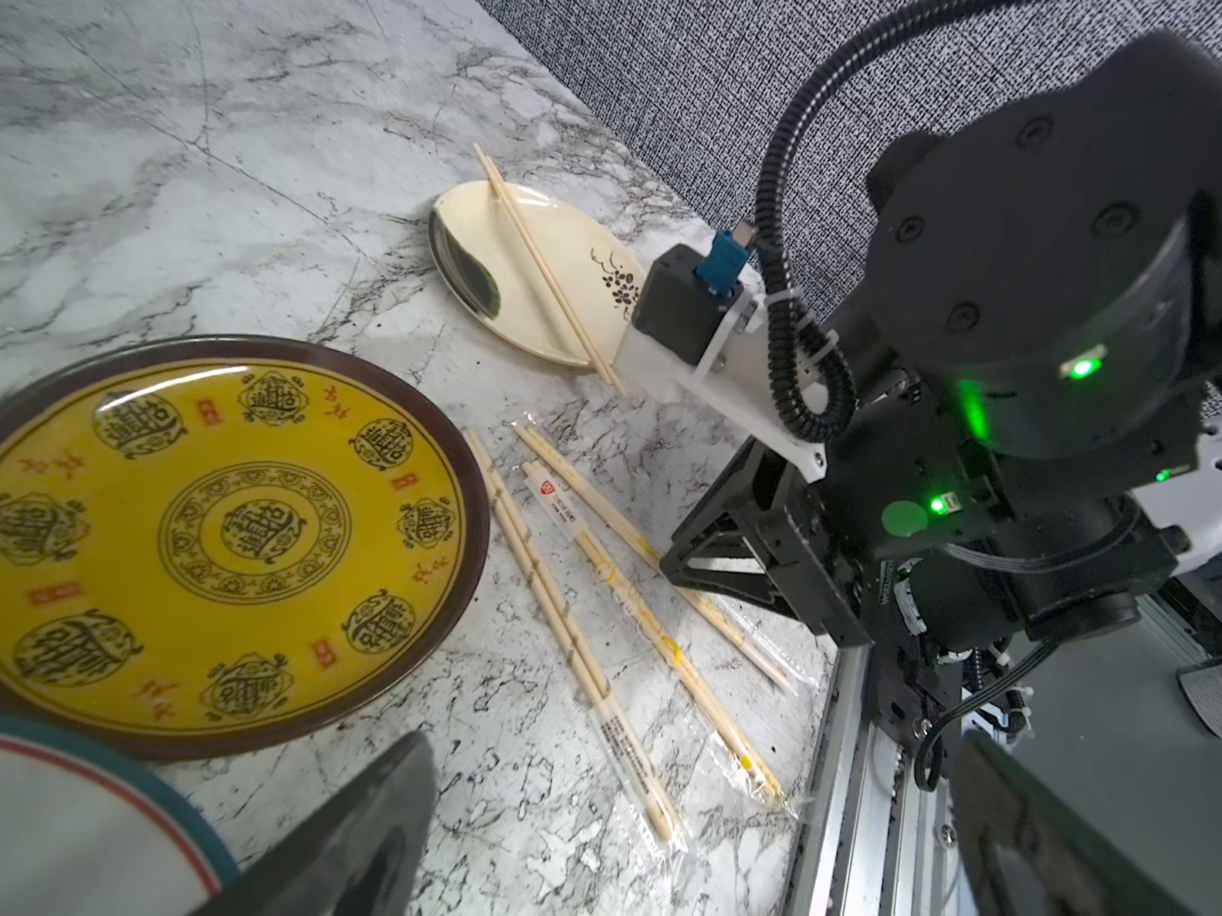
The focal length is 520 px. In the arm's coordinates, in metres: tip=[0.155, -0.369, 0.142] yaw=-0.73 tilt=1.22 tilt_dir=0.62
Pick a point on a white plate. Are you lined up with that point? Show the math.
White plate: pixel (590, 254)
Spot straight below the gripper: (492, 833)
Error right in the picture ≈ -0.009 m, ignoring height (the point only appears right of the landing spot because of the viewpoint)
Error up in the picture ≈ 0.326 m
Picture right, in the arm's axes = (cos(yaw), sin(yaw)) = (cos(-0.73), sin(-0.73)) = (0.745, -0.667)
Picture up, in the arm's axes = (-sin(yaw), cos(yaw)) = (0.667, 0.745)
Move = error right × picture right + error up × picture up = -0.009 × (0.745, -0.667) + 0.326 × (0.667, 0.745) = (0.211, 0.249) m
Goal = tip + move = (0.155, -0.369) + (0.211, 0.249) = (0.366, -0.120) m
Length of the move = √(0.211² + 0.249²) = 0.326 m
Lined up (within 0.02 m)? 0.326 ≥ 0.02, so no
